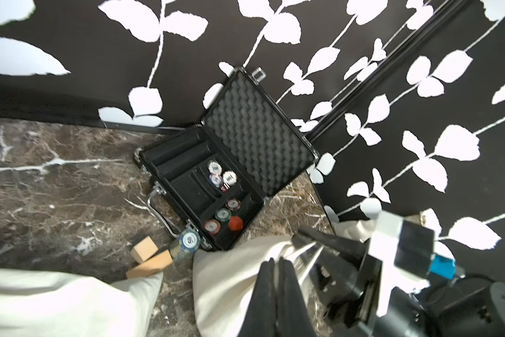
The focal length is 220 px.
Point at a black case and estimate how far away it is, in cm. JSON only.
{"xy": [244, 134], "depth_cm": 61.0}
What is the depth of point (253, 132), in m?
0.597
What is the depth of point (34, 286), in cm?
25.6
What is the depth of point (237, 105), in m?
0.588
